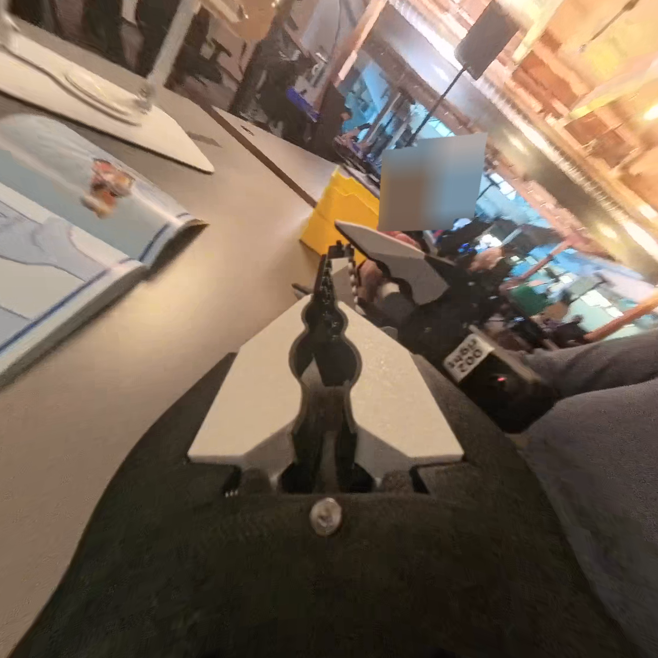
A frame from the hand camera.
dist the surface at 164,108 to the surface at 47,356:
20.1 in
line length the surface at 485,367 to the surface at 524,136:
250.8 in
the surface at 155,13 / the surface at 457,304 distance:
108.8 in
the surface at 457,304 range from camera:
8.5 in
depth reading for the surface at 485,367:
8.4 in
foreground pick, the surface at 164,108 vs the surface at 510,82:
The surface at 164,108
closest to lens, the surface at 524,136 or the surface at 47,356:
The surface at 47,356
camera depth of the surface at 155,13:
68.6 in
